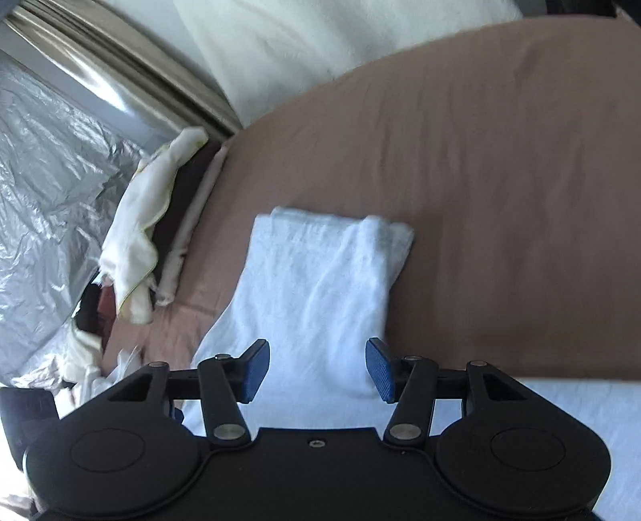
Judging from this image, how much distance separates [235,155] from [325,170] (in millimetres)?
323

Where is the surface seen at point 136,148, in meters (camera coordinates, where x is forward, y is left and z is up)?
(1.048, 0.780, 0.569)

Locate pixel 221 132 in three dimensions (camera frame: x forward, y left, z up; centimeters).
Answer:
(116.6, 41.6, 64.7)

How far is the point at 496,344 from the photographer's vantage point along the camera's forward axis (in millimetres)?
151

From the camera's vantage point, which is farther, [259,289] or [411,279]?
[259,289]

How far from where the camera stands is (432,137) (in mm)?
251

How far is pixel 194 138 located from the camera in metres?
0.530

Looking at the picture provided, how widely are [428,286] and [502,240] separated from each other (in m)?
0.063

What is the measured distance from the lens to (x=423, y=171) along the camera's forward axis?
0.242 m

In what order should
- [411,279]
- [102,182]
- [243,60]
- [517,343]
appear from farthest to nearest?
[102,182], [243,60], [411,279], [517,343]

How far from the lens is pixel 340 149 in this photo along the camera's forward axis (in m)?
0.337

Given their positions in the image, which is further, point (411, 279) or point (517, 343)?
point (411, 279)

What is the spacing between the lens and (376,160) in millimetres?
286

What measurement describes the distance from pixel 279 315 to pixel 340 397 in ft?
0.331

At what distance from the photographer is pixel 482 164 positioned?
0.204 metres

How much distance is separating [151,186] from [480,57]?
557 mm

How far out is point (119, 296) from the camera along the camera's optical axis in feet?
1.383

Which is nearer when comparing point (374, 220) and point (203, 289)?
point (374, 220)

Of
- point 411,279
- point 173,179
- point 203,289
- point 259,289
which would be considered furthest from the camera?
point 173,179

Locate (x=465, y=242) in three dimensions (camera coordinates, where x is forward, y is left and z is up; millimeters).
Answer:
(192, -106, 26)

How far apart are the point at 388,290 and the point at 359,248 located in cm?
4.5

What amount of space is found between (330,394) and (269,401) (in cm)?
6.2

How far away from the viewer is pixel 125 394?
2.82 inches
